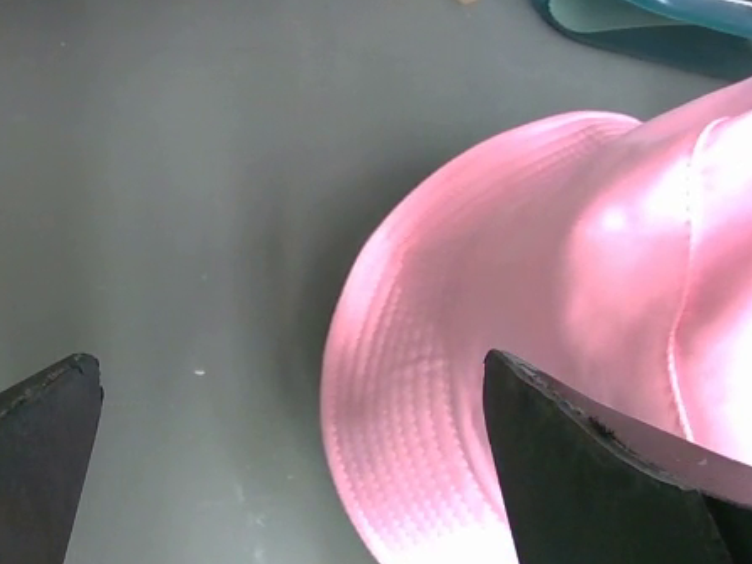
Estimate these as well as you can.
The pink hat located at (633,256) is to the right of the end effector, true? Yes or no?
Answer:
Yes
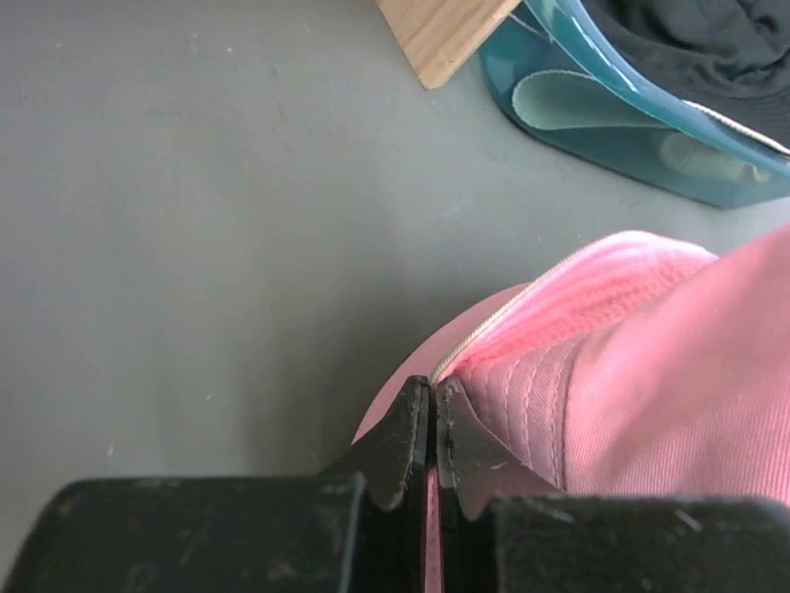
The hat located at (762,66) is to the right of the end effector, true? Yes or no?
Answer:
Yes
